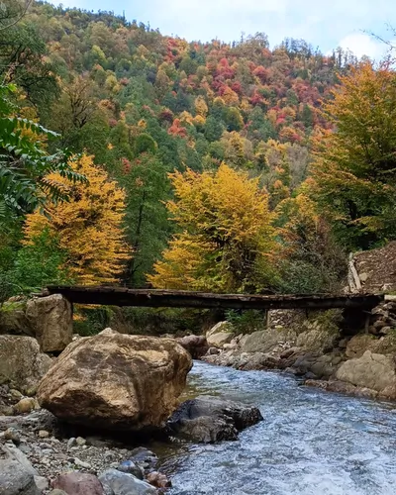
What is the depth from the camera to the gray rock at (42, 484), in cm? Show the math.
Edges: (42, 476), (42, 492)
Physical span parallel to the image plane ≈ 14.7 cm
Span in pixels = 492 − 476 = 16 px
Focal length ≈ 470 px
Distance from the camera = focal length × physical span ÷ span in pixels = 470 × 14.7 ÷ 16 = 431.8 cm
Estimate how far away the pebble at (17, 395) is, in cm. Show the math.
Edges: (10, 395), (24, 395)
Physical span parallel to the image plane ≈ 22.5 cm
Span in pixels = 24 − 10 = 14 px
Distance from the camera = focal length × physical span ÷ span in pixels = 470 × 22.5 ÷ 14 = 755.4 cm
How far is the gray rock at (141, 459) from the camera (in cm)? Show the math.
Edges: (130, 451), (156, 464)
Physical span parallel to the image plane ≈ 37.3 cm
Span in pixels = √((156 − 130)² + (464 − 451)²) = 29 px
Distance from the camera = focal length × physical span ÷ span in pixels = 470 × 37.3 ÷ 29 = 604.5 cm
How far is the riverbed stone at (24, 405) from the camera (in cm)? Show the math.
Edges: (13, 406), (34, 406)
Physical span parallel to the image plane ≈ 32.7 cm
Span in pixels = 34 − 13 = 21 px
Distance from the camera = focal length × physical span ÷ span in pixels = 470 × 32.7 ÷ 21 = 731.9 cm
